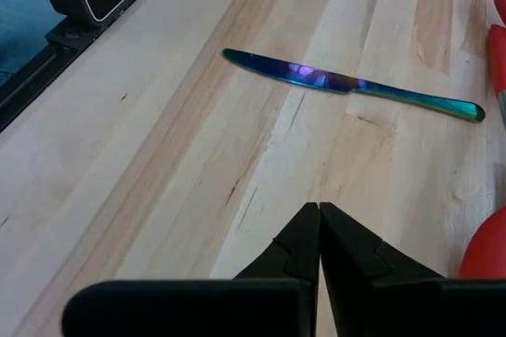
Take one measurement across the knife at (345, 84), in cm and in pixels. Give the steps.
Actual size ≈ 23.0 cm
Endpoints: (225, 57), (484, 115)
Size in pixels = sqrt((484 - 225)^2 + (115 - 57)^2) = 265 px
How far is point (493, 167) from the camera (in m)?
0.25
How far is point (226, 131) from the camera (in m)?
0.20
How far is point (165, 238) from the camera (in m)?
0.17
